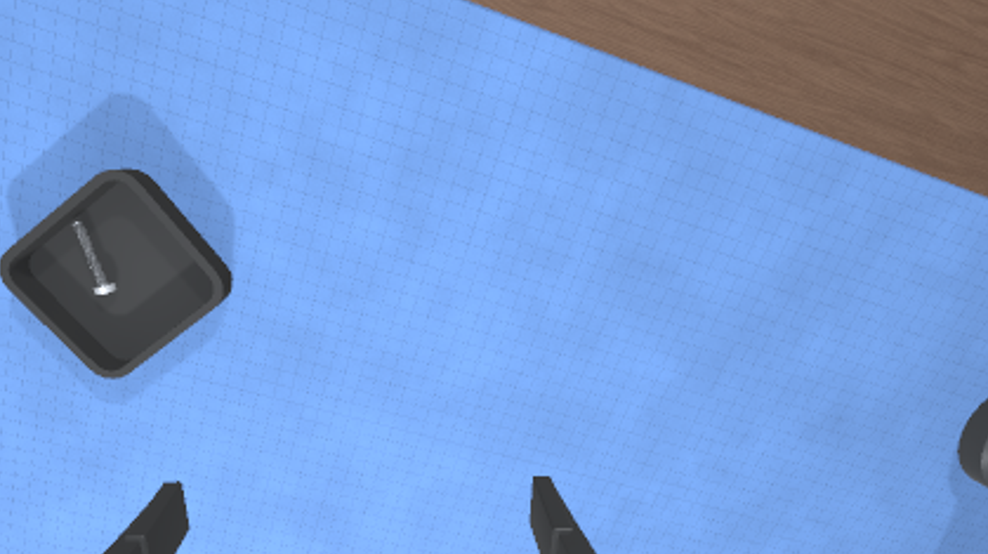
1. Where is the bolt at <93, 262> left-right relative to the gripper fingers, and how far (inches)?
left 6.5
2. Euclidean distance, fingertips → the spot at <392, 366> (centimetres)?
19.3
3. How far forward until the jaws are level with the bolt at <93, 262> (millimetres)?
175
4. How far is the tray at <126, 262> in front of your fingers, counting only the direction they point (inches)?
7.2
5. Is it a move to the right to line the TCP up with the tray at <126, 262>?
Nope.
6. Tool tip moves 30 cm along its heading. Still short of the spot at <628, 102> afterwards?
Nope.
